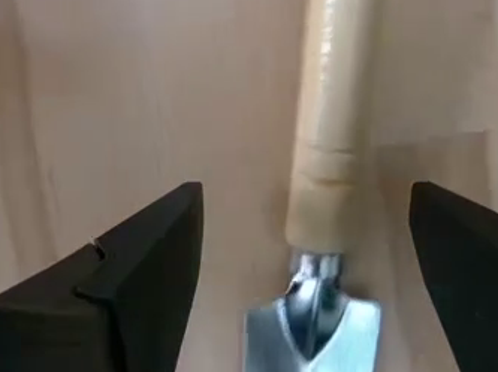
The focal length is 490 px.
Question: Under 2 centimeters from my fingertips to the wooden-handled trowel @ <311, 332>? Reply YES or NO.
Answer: NO

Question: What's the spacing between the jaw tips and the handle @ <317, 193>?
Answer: That's about 0.006 meters.

